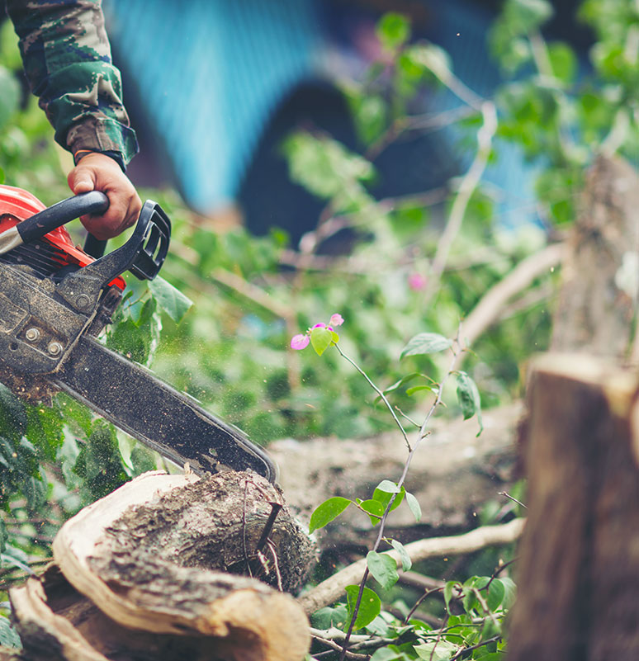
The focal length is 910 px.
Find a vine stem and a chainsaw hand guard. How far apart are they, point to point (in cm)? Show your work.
Vine stem: pixel (378, 393), depth ≈ 113.0 cm
Chainsaw hand guard: pixel (122, 259), depth ≈ 109.2 cm
Offset in the image plane ≈ 35.1 cm
Depth offset = 113.0 − 109.2 = 3.8 cm
Distance = √(offset in the image plane² + depth offset²) = √(35.1² + 3.8²) = 35.3 cm
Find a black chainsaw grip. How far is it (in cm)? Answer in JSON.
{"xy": [62, 214], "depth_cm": 108.6}
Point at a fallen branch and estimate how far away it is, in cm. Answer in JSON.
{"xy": [416, 555], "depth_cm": 121.3}
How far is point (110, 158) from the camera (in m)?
1.213
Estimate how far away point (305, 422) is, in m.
1.814
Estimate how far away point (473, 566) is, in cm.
136.4
